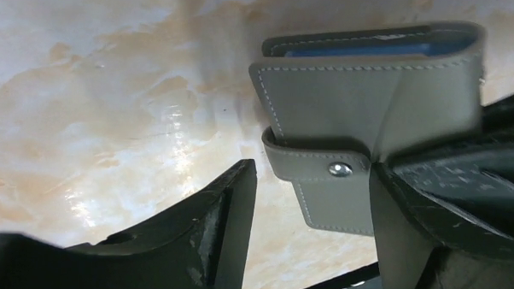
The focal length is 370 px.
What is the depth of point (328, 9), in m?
0.142
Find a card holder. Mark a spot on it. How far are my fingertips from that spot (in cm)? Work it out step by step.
Where the fingertips would meet: pixel (309, 172), depth: about 14.9 cm
Card holder: pixel (368, 93), depth: about 12.4 cm
Ahead = object depth - fingertip depth = 12.4 - 14.9 = -2.5 cm
Right of the fingertips: about 2.0 cm
Down from the fingertips: about -2.9 cm
Straight-line distance = sqrt(ahead^2 + right^2 + down^2) = sqrt((-2.5)^2 + 2.0^2 + (-2.9)^2) = 4.3 cm
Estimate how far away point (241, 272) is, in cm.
12.1
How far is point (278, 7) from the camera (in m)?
0.133
